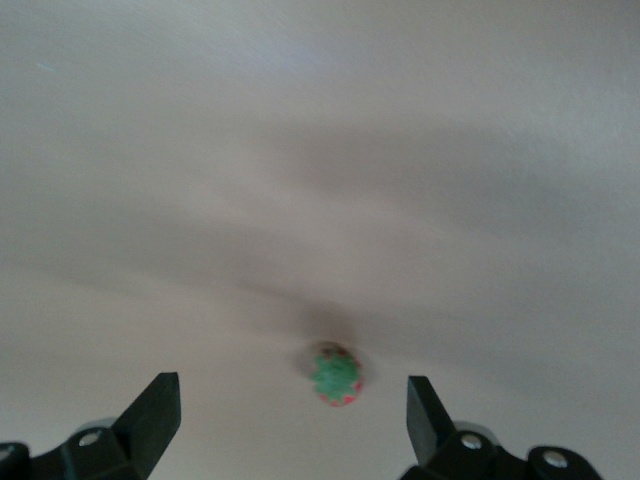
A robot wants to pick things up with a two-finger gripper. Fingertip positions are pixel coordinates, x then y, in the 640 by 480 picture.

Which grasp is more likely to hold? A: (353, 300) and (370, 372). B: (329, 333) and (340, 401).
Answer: B

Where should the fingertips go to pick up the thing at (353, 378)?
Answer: [[319, 405], [363, 326]]

